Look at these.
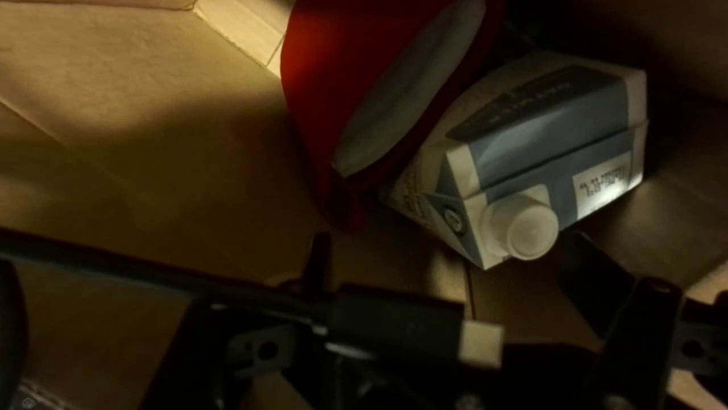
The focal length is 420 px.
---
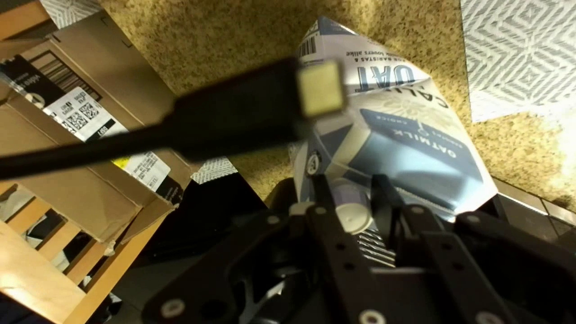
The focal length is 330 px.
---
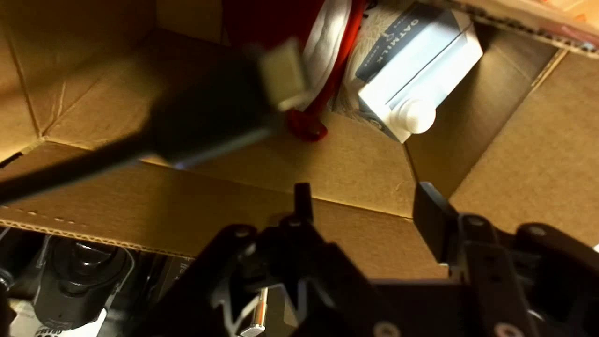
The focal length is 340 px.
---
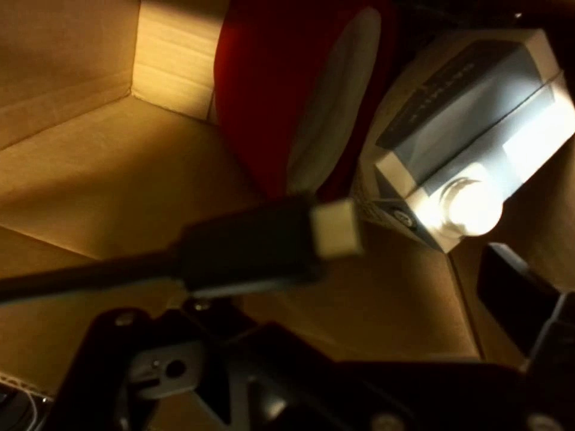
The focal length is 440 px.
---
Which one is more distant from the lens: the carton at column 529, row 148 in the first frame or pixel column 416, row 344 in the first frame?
the carton at column 529, row 148 in the first frame
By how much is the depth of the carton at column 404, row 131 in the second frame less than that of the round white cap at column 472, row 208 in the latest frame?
3.0 cm
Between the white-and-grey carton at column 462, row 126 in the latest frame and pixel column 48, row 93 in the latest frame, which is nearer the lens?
the white-and-grey carton at column 462, row 126 in the latest frame
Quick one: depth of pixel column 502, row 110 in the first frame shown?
19.3 cm
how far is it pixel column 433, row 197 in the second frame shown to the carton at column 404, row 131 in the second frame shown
3.8 cm
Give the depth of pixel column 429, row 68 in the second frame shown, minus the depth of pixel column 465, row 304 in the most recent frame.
8.1 cm
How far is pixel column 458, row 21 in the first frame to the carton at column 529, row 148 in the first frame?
9.5 cm
